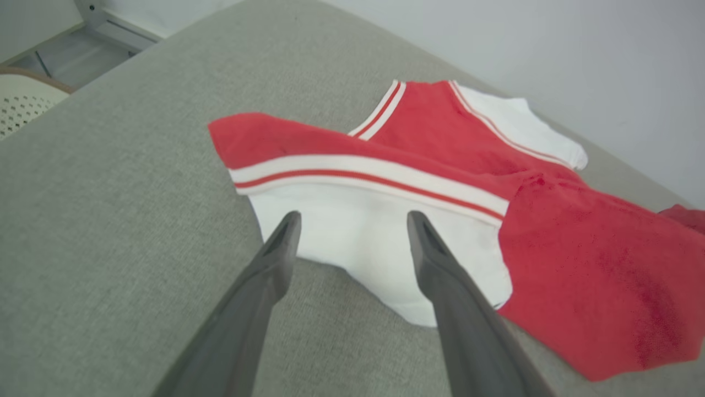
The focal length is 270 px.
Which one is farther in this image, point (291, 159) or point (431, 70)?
point (431, 70)

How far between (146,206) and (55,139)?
0.289ft

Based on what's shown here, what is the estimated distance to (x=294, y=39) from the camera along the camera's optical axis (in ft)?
0.912

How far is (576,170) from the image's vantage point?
0.272 m

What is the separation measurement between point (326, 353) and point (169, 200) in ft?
0.417

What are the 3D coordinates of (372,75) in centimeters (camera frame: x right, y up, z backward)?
(2.2, 11.6, -26.9)

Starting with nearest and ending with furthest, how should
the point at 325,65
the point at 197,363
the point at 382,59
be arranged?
1. the point at 197,363
2. the point at 325,65
3. the point at 382,59

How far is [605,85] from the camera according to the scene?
392mm

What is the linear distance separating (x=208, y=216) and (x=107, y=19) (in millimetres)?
825

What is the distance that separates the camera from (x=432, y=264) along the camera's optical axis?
0.250ft

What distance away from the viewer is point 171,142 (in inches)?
7.12

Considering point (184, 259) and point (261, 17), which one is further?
point (261, 17)

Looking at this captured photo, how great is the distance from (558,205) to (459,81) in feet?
0.664

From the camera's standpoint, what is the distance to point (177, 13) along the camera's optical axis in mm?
565

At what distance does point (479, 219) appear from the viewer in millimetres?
157

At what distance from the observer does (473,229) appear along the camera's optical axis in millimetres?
158

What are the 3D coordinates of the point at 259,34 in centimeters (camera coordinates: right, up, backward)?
(-9.5, 16.1, -27.2)

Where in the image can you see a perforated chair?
(22, 100)
